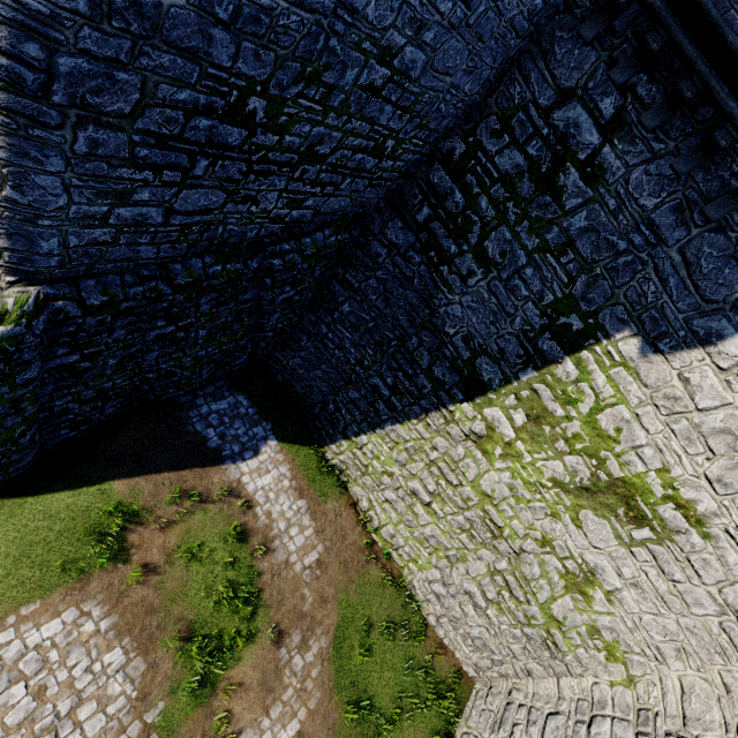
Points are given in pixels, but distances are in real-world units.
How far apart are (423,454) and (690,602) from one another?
736 cm

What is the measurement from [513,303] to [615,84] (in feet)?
14.5

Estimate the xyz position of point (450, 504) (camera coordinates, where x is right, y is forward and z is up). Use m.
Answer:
(2.59, 11.75, -4.31)

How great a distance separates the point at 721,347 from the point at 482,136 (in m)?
6.62

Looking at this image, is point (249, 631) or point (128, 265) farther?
point (249, 631)

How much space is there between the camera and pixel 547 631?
11336 millimetres

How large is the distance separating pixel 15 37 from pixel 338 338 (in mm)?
9134

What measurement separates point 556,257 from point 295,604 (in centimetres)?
1150

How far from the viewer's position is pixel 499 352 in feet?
32.1

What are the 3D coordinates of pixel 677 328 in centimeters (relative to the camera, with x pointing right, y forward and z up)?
(628, 752, 83)

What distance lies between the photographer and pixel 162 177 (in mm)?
5258

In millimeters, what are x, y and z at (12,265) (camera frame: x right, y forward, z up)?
(-5161, 5336, 1492)

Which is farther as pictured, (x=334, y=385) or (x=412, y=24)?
(x=334, y=385)

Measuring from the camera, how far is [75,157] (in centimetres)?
432

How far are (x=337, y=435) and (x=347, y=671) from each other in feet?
22.5

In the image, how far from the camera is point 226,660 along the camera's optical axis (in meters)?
9.28

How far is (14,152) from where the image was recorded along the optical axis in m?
4.03

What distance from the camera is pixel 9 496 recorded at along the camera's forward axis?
8.36m

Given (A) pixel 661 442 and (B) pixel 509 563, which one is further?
(B) pixel 509 563

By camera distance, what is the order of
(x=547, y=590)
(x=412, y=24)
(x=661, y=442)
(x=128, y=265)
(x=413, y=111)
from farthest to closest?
(x=547, y=590) → (x=661, y=442) → (x=413, y=111) → (x=128, y=265) → (x=412, y=24)

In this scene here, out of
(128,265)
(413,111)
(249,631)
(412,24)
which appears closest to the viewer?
(412,24)

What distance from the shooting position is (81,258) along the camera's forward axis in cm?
579

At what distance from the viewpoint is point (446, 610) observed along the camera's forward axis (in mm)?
12727
